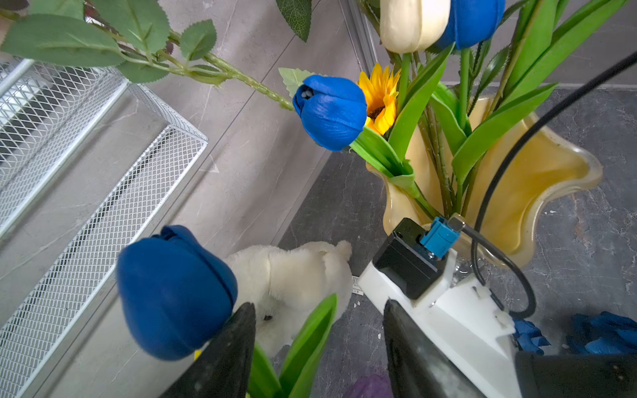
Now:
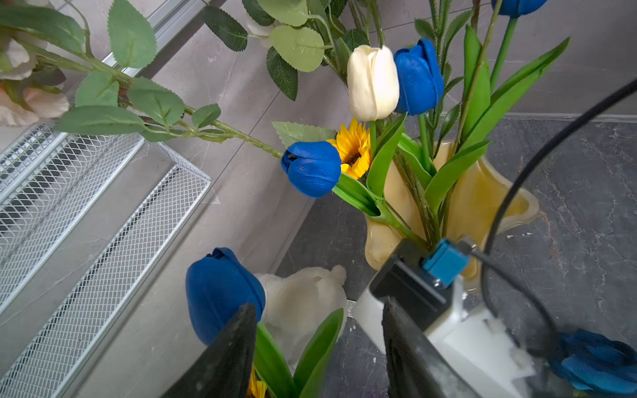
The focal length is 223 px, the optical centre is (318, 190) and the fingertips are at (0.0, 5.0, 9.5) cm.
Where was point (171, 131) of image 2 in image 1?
[155, 62]
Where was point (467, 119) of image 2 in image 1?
[516, 65]
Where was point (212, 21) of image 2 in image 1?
out of view
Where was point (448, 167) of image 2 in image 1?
[490, 123]
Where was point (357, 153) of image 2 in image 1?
[381, 104]
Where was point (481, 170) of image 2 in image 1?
[528, 129]
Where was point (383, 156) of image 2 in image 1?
[412, 108]
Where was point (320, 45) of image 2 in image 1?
out of view
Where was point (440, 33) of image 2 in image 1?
out of view
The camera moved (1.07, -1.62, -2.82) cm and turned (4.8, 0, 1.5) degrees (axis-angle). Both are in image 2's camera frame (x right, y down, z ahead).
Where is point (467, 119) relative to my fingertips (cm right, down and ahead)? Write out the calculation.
Same point in image 1: (516, 65)
Lens distortion: small
Corrected for the turn = (516, 65) rotated by (-4.8, 0, -1.5) degrees = (505, 84)
Shift in x = 505 - 467 = 38 px
Pixels from centre = 505 - 318 = 187 px
Depth = (focal length · move right - pixels from centre · move ahead) / shift = (223 · 1.07 - 187 · (-2.82)) / 38 = (238.61 - (-527.34)) / 38 = 765.95 / 38 = 20.2 cm
Right of the camera ≈ 13.5 cm
Down from the camera ≈ -6.0 cm
Offset = (right, down, depth) - fingertips = (13.5, -6.0, 20.2) - (0.0, 5.0, 9.5) = (13.5, -11.0, 10.7) cm
Between the fingers? no
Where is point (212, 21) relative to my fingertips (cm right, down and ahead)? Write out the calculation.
Same point in image 1: out of view, so can't triangulate
Depth by eye ≈ 20.9 cm
Right of the camera ≈ -10.0 cm
Down from the camera ≈ -14.8 cm
Offset = (right, down, depth) - fingertips = (-10.0, -14.8, 20.9) - (0.0, 5.0, 9.5) = (-10.0, -19.8, 11.4) cm
Between the fingers? no
